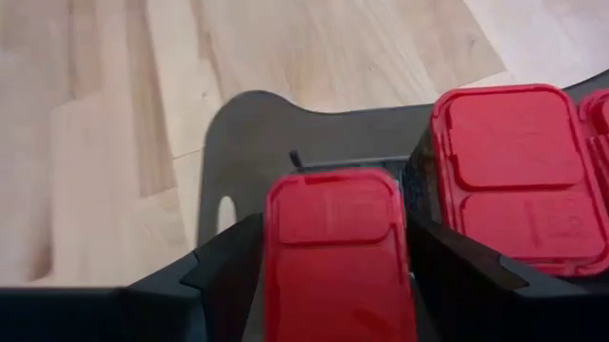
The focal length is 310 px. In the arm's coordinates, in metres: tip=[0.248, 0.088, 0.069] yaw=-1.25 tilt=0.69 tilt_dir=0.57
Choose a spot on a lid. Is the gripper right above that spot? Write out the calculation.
Lid: at (332, 205)
Spot straight below the gripper: (336, 225)
Gap right in the image ~ 0.000 m
Gap up in the image ~ 0.004 m
Image right, in the arm's axes = (cos(yaw), sin(yaw)) = (cos(-1.25), sin(-1.25)) = (0.315, -0.949)
Image up, in the arm's axes = (-sin(yaw), cos(yaw)) = (0.949, 0.315)
Move = gap right * image right + gap up * image up = 0.000 * (0.315, -0.949) + 0.004 * (0.949, 0.315) = (0.004, 0.001) m
Target = tip + move = (0.248, 0.088) + (0.004, 0.001) = (0.252, 0.089) m
Distance to move = sqrt(0.004**2 + 0.001**2) = 0.004 m
Lined up (within 0.02 m)? 0.004 < 0.02, so yes
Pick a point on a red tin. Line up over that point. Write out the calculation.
Red tin: at (332, 237)
Spot straight below the gripper: (336, 225)
Gap right in the image ~ 0.000 m
Gap up in the image ~ -0.005 m
Image right, in the arm's axes = (cos(yaw), sin(yaw)) = (cos(-1.25), sin(-1.25)) = (0.315, -0.949)
Image up, in the arm's axes = (-sin(yaw), cos(yaw)) = (0.949, 0.315)
Move = gap right * image right + gap up * image up = 0.000 * (0.315, -0.949) + (-0.005) * (0.949, 0.315) = (-0.005, -0.002) m
Target = tip + move = (0.248, 0.088) + (-0.005, -0.002) = (0.243, 0.086) m
Distance to move = sqrt((-0.005)**2 + (-0.002)**2) = 0.005 m
Lined up before moving (within 0.02 m)? 0.005 < 0.02, so yes
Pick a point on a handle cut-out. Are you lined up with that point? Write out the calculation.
Handle cut-out: at (224, 205)
Spot straight below the gripper: (336, 225)
Gap right in the image ~ -0.079 m
Gap up in the image ~ 0.024 m
Image right, in the arm's axes = (cos(yaw), sin(yaw)) = (cos(-1.25), sin(-1.25)) = (0.315, -0.949)
Image up, in the arm's axes = (-sin(yaw), cos(yaw)) = (0.949, 0.315)
Move = gap right * image right + gap up * image up = -0.079 * (0.315, -0.949) + 0.024 * (0.949, 0.315) = (-0.002, 0.083) m
Target = tip + move = (0.248, 0.088) + (-0.002, 0.083) = (0.246, 0.171) m
Distance to move = sqrt((-0.002)**2 + 0.083**2) = 0.083 m
Lined up (within 0.02 m)? 0.083 >= 0.02, so no
